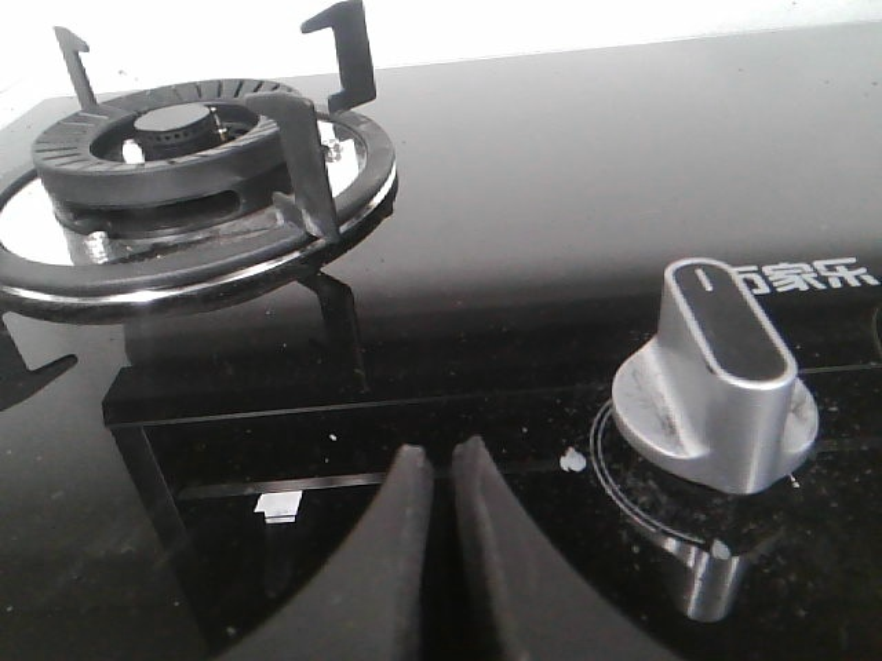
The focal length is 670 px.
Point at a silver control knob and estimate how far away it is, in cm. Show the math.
Pixel: (711, 402)
Edge pixels: (681, 477), (761, 309)
Apparent size = sqrt((761 - 681)^2 + (477 - 309)^2) = 186 px
Actual size ≈ 4.0 cm
Depth = focal length * actual size / apparent size = 670 * 4.0 / 186 = 14.4 cm
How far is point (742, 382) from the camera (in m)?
0.128
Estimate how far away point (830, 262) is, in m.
0.243
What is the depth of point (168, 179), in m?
0.275
